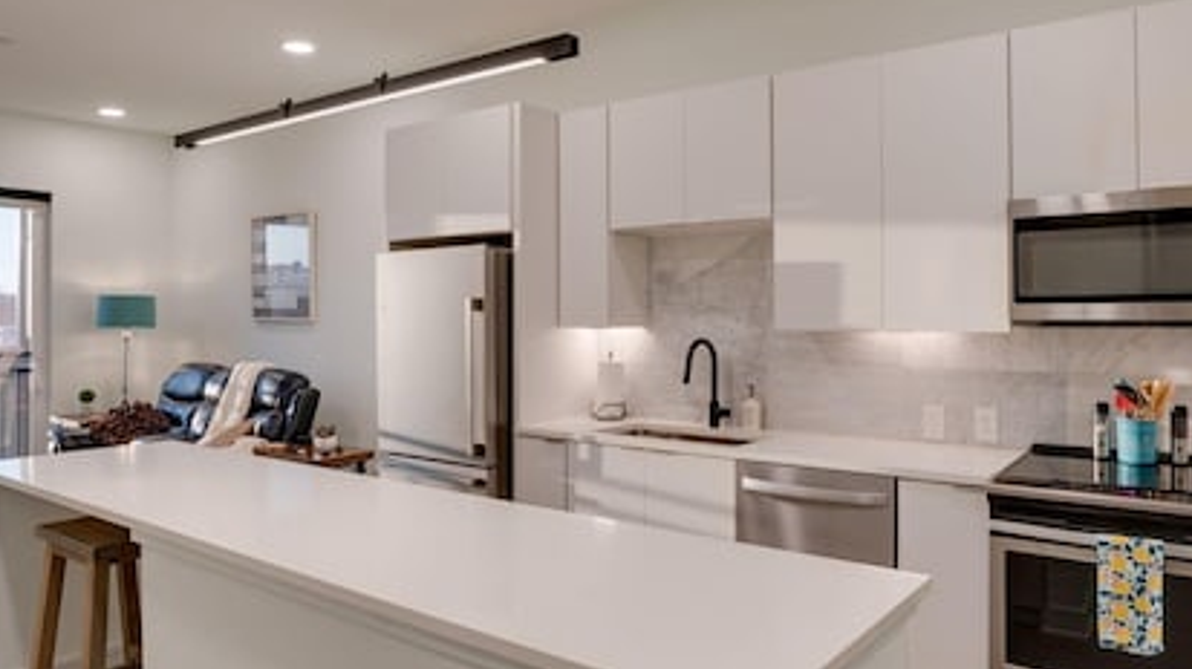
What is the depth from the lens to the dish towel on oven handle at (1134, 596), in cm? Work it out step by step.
Edge pixels: (1130, 536), (1128, 654)
Actual span across the view ≈ 33.3 cm
Span in pixels = √((1130 − 1128)² + (654 − 536)²) = 118 px
Focal length ≈ 890 px
Depth = focal length × actual span / span in pixels = 890 × 33.3 / 118 = 251.2 cm
